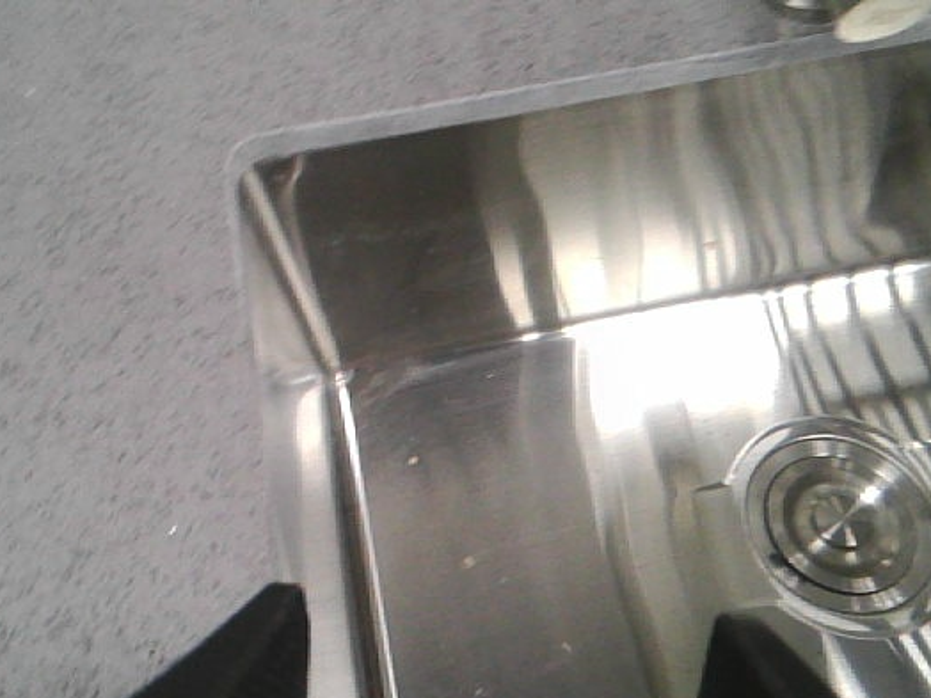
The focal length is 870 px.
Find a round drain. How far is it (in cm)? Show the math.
Position in the image: (839, 523)
Edges: (786, 422), (900, 631)
Span in the image = √((900 − 786)² + (631 − 422)²) = 238 px
Actual span ≈ 13.8 cm
Distance = focal length × actual span / span in the image = 870 × 13.8 / 238 = 50.4 cm
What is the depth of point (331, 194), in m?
0.390
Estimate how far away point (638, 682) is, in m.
0.486
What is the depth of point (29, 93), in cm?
39.7
